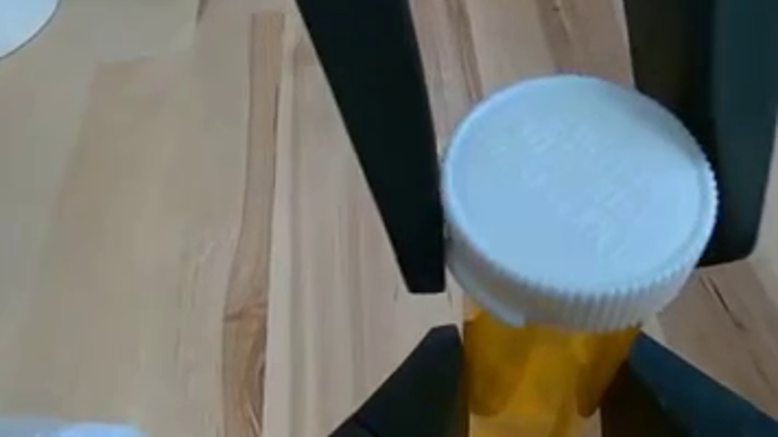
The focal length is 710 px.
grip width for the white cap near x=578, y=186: 2.6 centimetres
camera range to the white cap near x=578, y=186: 6.9 centimetres
